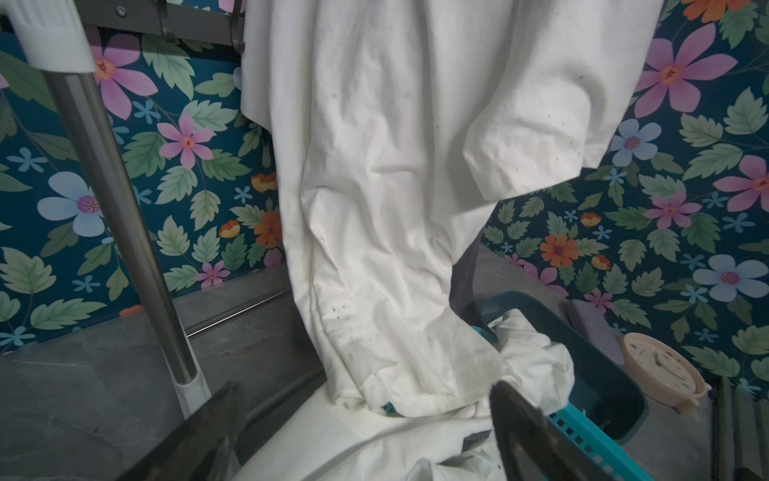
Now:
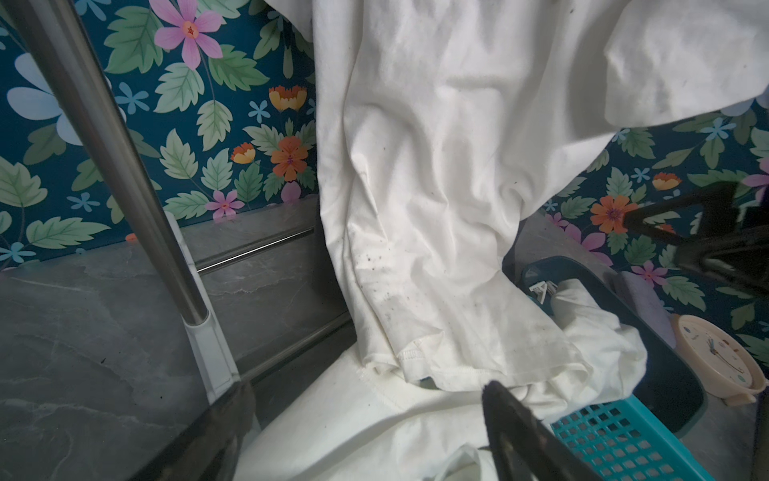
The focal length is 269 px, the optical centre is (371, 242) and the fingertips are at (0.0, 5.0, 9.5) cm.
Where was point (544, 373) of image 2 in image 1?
[486, 389]
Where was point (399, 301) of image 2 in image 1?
[361, 343]
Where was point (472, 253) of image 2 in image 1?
[421, 294]
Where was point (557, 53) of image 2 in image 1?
[438, 152]
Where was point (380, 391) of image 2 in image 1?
[348, 422]
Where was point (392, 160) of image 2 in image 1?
[343, 225]
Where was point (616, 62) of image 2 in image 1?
[469, 158]
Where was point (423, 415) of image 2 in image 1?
[385, 437]
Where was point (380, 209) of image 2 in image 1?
[339, 265]
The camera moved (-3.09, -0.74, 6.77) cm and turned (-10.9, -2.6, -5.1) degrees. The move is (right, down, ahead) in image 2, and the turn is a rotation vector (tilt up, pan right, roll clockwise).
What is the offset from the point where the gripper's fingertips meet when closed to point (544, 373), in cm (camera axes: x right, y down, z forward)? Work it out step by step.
Match in image 1: (486, 389)
Lens distortion: small
With the camera's turn undone = (486, 389) rotated by (10.9, 2.6, 5.1) degrees = (480, 339)
Disparity in x = 480 - 544 = -64 px
Pixels from centre = 480 - 371 = 109 px
Depth = (focal length · move right - pixels from centre · move ahead) / disparity = (269 · (-3.09) - 109 · 6.77) / (-64) = (-831.21 - 737.93) / (-64) = -1569.14 / (-64) = 24.5 cm
Right of the camera ≈ 15.9 cm
Down from the camera ≈ 11.3 cm
Offset = (right, down, depth) - fingertips = (15.9, 11.3, 24.5) - (0.0, 5.0, 9.5) = (15.9, 6.3, 15.0) cm
If I closed now, would that point be between the fingertips? no
